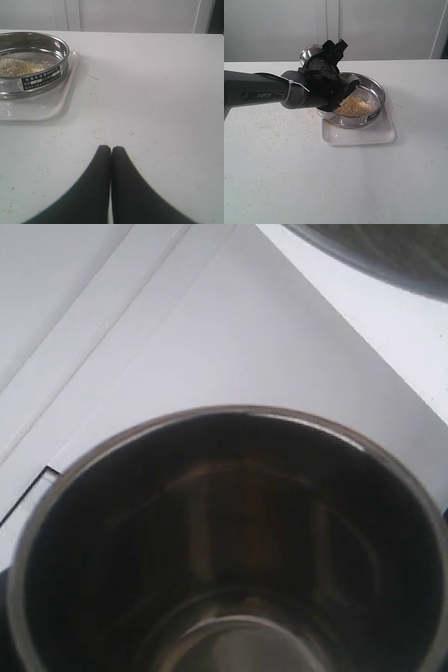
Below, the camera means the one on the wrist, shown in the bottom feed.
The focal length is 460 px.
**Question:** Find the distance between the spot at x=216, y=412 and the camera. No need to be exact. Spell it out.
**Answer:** Ten centimetres

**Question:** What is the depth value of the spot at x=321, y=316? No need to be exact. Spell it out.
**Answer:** Eighty-two centimetres

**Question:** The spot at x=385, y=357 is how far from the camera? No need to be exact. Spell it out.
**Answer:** Thirty-six centimetres

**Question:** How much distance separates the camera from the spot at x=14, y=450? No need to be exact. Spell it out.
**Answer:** Seventy-two centimetres

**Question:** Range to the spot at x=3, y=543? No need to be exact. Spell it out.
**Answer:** Seventy-five centimetres

